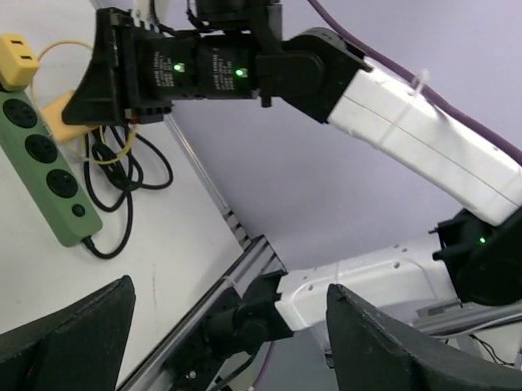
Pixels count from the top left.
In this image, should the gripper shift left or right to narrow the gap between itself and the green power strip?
Left.
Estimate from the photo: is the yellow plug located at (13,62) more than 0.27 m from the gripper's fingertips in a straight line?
Yes.
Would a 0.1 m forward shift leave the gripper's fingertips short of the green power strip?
Yes.
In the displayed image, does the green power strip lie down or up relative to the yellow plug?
Down.
